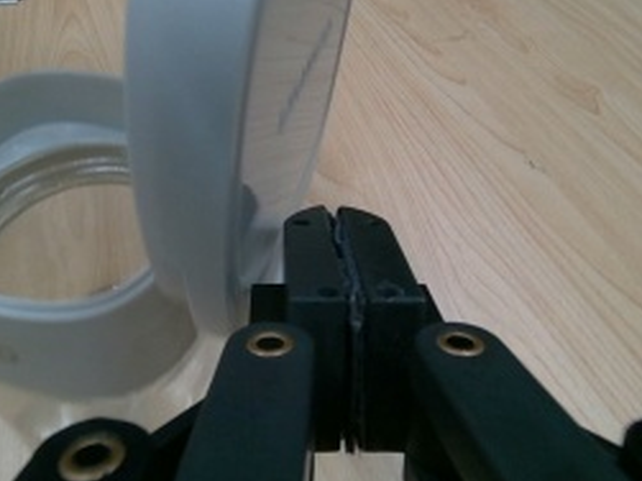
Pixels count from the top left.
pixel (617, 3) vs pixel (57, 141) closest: Pixel (57, 141).
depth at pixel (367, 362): 0.08 meters.
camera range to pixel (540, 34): 0.38 meters.
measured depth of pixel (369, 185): 0.27 meters.
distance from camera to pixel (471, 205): 0.27 meters.
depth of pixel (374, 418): 0.08 meters.
